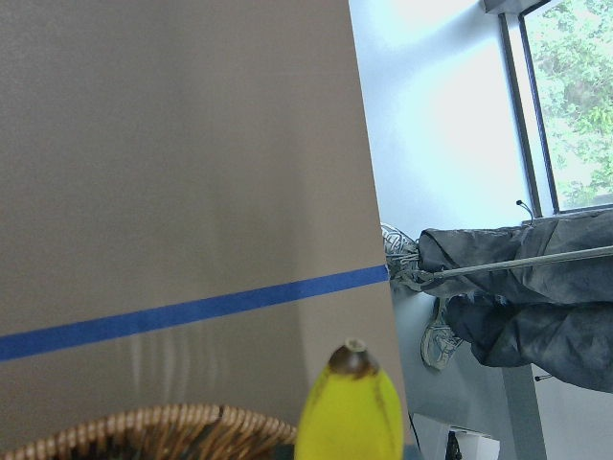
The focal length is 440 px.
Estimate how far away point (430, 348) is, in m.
1.302
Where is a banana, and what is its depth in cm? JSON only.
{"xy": [351, 412], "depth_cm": 12.4}
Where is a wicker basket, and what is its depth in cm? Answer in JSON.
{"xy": [179, 431], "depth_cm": 17.1}
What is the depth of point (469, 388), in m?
1.394
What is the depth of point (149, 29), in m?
0.218
